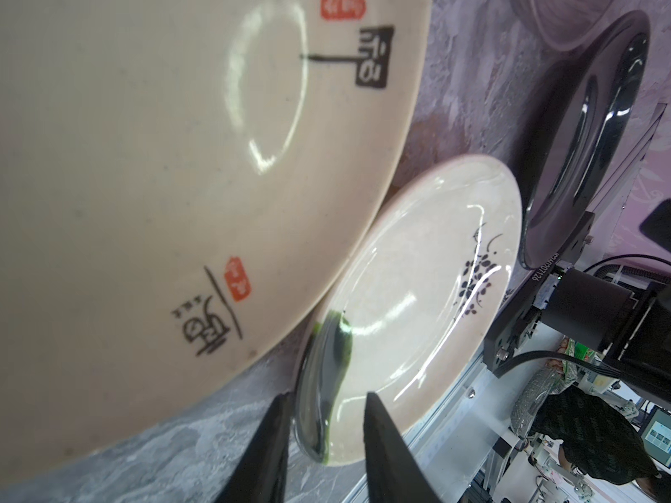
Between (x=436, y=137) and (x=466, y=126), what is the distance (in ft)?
0.071

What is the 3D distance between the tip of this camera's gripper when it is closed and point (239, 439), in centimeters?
4.6

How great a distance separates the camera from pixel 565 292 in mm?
288

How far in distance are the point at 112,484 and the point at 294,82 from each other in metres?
0.122

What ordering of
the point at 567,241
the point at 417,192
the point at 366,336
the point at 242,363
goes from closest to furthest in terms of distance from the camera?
the point at 242,363 → the point at 417,192 → the point at 366,336 → the point at 567,241

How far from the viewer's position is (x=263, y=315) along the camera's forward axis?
78mm

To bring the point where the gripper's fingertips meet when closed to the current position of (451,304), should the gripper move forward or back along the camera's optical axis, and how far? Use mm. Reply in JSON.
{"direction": "forward", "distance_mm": 81}

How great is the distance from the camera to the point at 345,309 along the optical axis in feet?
0.387

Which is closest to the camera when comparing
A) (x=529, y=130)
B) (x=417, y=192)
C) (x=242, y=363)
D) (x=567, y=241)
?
(x=242, y=363)

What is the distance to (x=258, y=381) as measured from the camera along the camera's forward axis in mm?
108

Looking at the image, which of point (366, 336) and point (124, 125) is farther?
point (366, 336)

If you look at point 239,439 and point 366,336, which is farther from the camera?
point 366,336

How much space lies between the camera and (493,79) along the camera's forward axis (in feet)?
0.422

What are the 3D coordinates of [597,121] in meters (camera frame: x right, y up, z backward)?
(0.195, 0.090, -0.214)

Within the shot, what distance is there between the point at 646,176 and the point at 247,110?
0.648m

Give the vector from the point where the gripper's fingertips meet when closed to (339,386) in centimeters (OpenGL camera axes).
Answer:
(0.5, -0.9, -3.8)

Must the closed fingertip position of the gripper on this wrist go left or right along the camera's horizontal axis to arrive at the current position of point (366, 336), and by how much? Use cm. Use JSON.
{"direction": "right", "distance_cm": 1.8}

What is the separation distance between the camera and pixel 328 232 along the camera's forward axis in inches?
3.24

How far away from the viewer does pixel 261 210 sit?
76 millimetres

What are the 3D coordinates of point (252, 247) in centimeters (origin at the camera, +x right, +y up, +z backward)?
(-2.3, 0.1, -7.7)

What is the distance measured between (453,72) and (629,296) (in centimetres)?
29.1

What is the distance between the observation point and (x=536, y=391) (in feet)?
1.866

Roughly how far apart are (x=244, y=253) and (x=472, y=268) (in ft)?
0.466

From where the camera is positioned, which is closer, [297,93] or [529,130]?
[297,93]

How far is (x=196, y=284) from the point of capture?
72 millimetres

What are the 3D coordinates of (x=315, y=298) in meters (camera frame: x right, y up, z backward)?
(-0.006, -0.013, -0.082)

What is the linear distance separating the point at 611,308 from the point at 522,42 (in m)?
0.252
